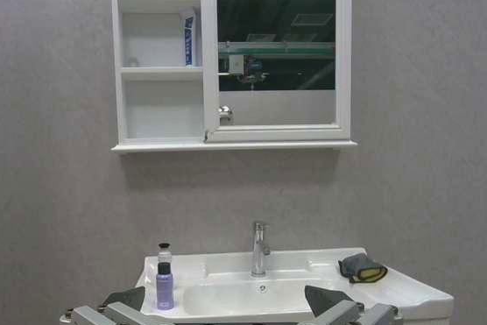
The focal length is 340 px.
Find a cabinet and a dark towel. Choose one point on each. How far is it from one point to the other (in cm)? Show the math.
Cabinet: pixel (156, 103), depth ≈ 117.4 cm
Dark towel: pixel (362, 268), depth ≈ 108.5 cm
Difference in the image plane ≈ 86.7 cm
Depth difference = 117.4 − 108.5 = 8.9 cm
Total distance = √(difference in the image plane² + depth difference²) = √(86.7² + 8.9²) = 87.2 cm
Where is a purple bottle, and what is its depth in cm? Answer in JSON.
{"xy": [163, 286], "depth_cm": 89.0}
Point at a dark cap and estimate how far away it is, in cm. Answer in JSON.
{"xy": [164, 268], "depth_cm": 88.4}
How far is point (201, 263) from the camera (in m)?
1.210
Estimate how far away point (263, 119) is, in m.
1.134
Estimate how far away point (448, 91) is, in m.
1.229
